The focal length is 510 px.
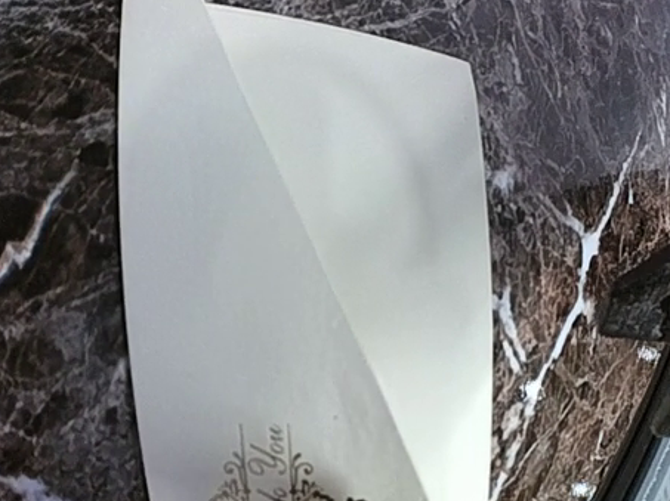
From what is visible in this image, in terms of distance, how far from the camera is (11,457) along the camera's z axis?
0.081m

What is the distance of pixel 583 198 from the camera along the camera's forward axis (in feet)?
0.654

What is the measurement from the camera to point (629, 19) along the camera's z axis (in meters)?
0.253

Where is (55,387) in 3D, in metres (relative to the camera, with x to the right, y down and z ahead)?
(-0.055, 0.027, 0.088)

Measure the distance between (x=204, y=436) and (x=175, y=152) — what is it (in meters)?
0.062

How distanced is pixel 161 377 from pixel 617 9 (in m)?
0.300

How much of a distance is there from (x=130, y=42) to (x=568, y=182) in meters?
0.169

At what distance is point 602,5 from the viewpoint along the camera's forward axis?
23.1 cm

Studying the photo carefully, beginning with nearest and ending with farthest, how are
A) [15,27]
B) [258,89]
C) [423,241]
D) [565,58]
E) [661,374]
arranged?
[15,27], [258,89], [423,241], [565,58], [661,374]

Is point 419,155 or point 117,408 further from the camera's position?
point 419,155

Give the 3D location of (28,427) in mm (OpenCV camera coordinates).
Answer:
(-61, 35, 84)

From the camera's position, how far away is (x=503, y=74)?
0.170 m

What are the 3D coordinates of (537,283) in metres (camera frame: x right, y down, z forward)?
(0.074, 0.012, 0.176)

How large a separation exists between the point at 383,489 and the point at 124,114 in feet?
0.386

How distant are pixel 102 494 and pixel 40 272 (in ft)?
0.159

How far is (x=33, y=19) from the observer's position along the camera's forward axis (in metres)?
0.085

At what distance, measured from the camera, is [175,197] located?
0.339 ft

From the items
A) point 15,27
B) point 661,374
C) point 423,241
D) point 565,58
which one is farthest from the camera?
point 661,374

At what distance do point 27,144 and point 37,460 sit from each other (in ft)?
0.209

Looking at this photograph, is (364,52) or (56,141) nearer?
(56,141)

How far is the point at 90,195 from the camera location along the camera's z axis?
9.3cm

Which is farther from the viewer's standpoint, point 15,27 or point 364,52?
point 364,52

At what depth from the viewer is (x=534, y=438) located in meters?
0.176
